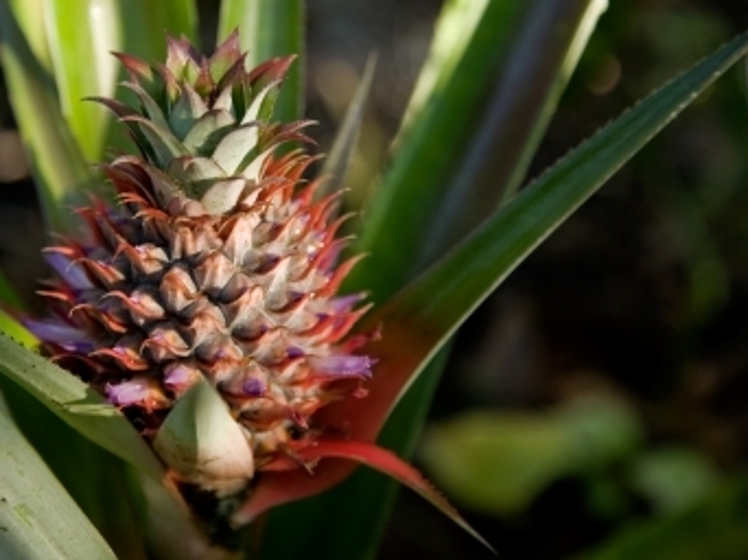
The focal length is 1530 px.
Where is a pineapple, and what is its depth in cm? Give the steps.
Pixel: (208, 274)
Edges: (187, 42), (226, 493)
Span in the image = √((226 − 187)² + (493 − 42)²) = 453 px
Real span ≈ 13.4 cm
Distance from the camera = focal length × real span / span in the image = 1530 × 13.4 / 453 = 45.3 cm
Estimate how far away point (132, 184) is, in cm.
46.2
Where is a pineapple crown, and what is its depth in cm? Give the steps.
Pixel: (206, 119)
Edges: (117, 53), (263, 169)
Span in the image = √((263 − 117)² + (169 − 53)²) = 186 px
Real span ≈ 5.5 cm
Distance from the camera = focal length × real span / span in the image = 1530 × 5.5 / 186 = 45.2 cm
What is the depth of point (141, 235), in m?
0.46
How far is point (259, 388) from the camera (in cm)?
44.8
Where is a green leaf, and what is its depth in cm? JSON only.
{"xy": [1, 348], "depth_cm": 39.3}
